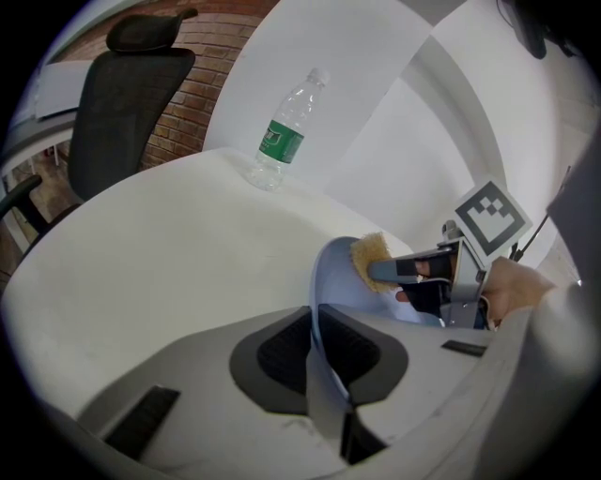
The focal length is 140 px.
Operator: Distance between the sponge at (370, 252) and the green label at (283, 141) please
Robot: 22.4 cm.
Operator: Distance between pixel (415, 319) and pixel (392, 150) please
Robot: 53.0 cm.
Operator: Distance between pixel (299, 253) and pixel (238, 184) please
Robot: 18.5 cm.
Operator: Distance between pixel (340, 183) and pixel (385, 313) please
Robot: 41.8 cm.
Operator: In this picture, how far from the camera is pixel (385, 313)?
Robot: 18.2 cm.
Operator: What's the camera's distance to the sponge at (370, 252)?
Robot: 19.0 cm.
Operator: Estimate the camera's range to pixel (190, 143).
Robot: 42.0 cm.
